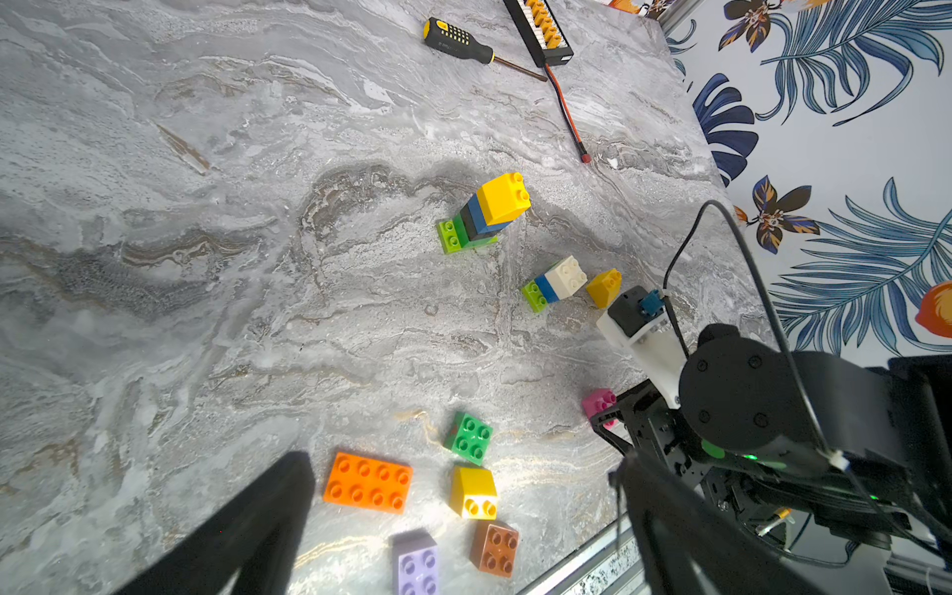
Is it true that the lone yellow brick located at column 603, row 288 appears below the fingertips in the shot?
No.
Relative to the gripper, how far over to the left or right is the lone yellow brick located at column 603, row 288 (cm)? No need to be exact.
16 cm right, roughly.
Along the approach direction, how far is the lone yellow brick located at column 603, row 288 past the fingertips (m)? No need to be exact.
0.30 m.
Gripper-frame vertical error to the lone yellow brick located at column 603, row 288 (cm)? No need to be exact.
Go 10 cm down.
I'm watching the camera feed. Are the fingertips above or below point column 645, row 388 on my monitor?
In the photo, the fingertips are below point column 645, row 388.
